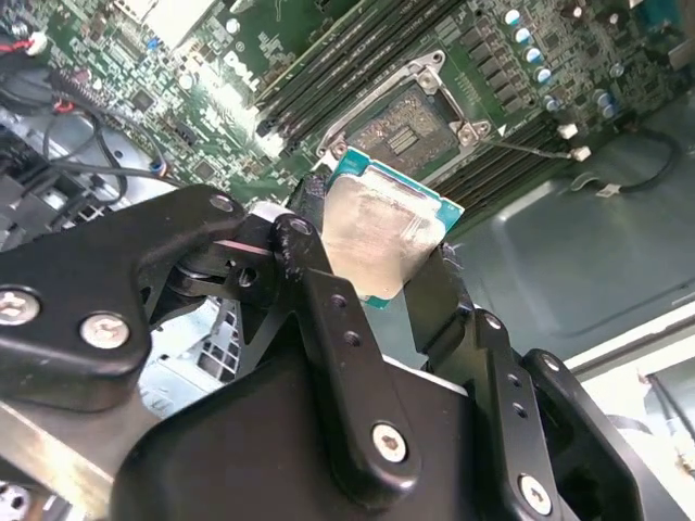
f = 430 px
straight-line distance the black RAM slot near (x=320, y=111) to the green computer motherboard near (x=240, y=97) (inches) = 2.1
